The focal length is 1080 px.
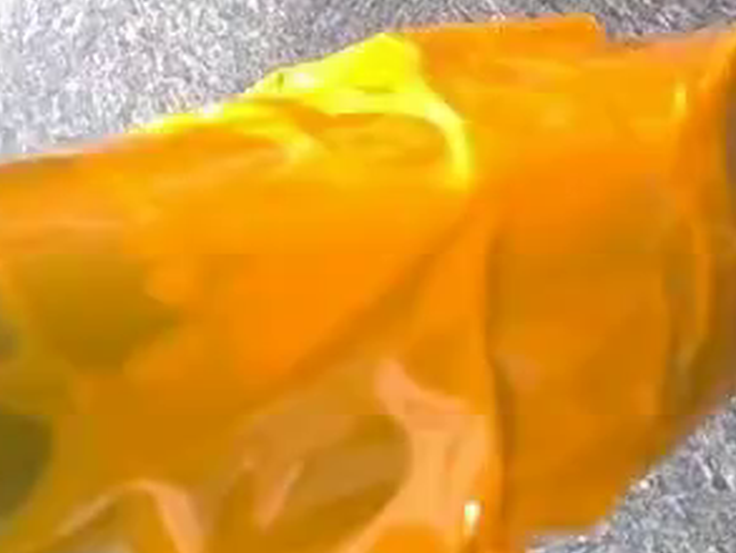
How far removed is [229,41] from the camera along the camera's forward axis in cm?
109.2

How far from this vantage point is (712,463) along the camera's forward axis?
0.69 metres

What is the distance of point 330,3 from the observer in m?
0.96

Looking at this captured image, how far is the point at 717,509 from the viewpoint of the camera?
0.69 meters
